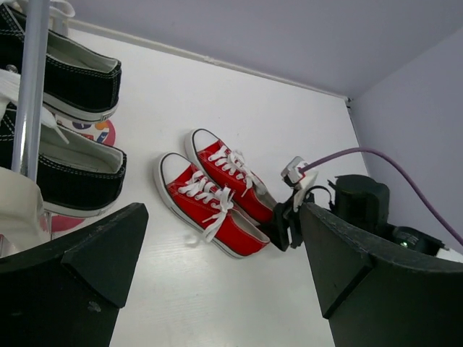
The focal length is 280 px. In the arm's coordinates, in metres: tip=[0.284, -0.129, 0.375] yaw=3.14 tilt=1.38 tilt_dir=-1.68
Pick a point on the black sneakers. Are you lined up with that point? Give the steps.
Black sneakers: at (69, 170)
Spot straight below the gripper: (117, 282)
Error right in the image ≈ -0.083 m
Error up in the image ≈ 0.056 m
Image right, in the arm's axes = (cos(yaw), sin(yaw)) = (cos(3.14), sin(3.14)) = (-1.000, 0.002)
Image up, in the arm's axes = (-sin(yaw), cos(yaw)) = (-0.002, -1.000)
Move = error right × image right + error up × image up = -0.083 × (-1.000, 0.002) + 0.056 × (-0.002, -1.000) = (0.083, -0.056) m
Goal = tip + move = (0.284, -0.129) + (0.083, -0.056) = (0.367, -0.185) m
Length of the move = √(0.083² + (-0.056)²) = 0.100 m
Lined up (within 0.02 m)? 0.100 ≥ 0.02, so no
